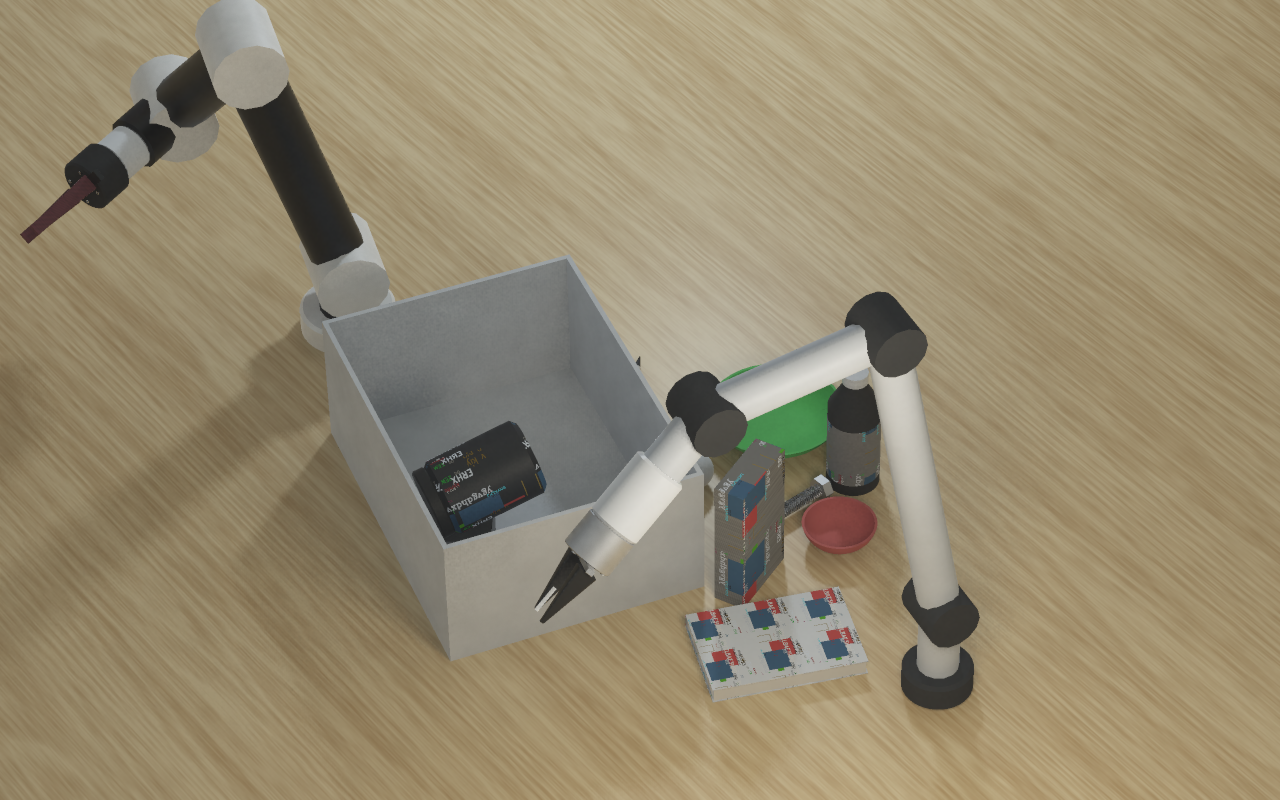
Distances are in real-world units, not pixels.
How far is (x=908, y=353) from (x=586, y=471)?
744mm

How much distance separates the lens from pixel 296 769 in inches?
181.37

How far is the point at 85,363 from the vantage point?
5.09m

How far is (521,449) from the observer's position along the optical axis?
473.2 centimetres

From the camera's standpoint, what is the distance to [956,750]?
4.61 m

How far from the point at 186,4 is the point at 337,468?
916 mm

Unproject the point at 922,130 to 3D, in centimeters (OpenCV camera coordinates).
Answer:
(35.2, -33.6, 539.5)

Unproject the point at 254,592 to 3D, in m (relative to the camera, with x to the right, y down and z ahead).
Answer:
(-0.428, 0.213, 4.806)

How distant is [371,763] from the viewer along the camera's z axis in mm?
4612

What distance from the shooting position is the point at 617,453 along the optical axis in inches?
195.31

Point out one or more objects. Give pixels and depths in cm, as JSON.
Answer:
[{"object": "bottle", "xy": [853, 437], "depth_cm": 484.6}, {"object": "book", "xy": [776, 644], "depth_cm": 470.8}]

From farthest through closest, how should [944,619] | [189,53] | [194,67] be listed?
[189,53], [194,67], [944,619]

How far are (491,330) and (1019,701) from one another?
0.78 m

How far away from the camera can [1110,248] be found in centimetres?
522.2

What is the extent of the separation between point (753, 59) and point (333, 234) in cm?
75.4

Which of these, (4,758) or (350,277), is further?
(350,277)

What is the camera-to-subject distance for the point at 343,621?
477.0cm

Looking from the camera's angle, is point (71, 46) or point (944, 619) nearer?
point (944, 619)
